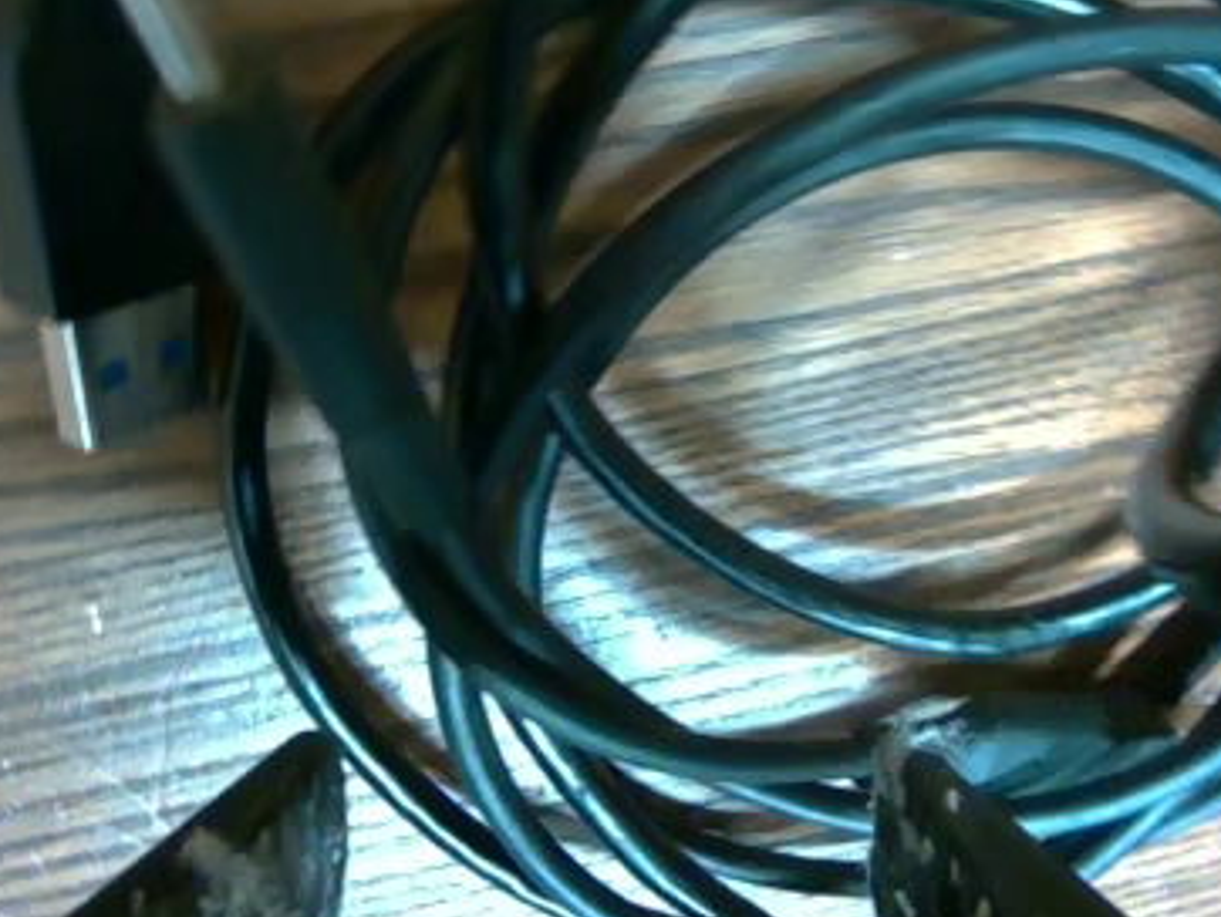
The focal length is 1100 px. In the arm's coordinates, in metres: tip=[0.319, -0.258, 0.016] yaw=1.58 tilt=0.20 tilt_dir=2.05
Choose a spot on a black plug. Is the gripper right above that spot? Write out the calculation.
Black plug: pixel (89, 227)
Spot straight below the gripper: (598, 725)
Offset right in the picture ≈ -0.038 m
Offset up in the picture ≈ 0.049 m
Picture right, in the arm's axes = (cos(yaw), sin(yaw)) = (cos(1.58), sin(1.58)) = (-0.009, 1.000)
Picture up, in the arm's axes = (-sin(yaw), cos(yaw)) = (-1.000, -0.009)
Move = offset right × picture right + offset up × picture up = -0.038 × (-0.009, 1.000) + 0.049 × (-1.000, -0.009) = (-0.049, -0.038) m
New position = tip + move = (0.319, -0.258) + (-0.049, -0.038) = (0.270, -0.296) m
Distance to move = √((-0.049)² + (-0.038)²) = 0.062 m
Lined up (within 0.02 m)? 0.062 ≥ 0.02, so no
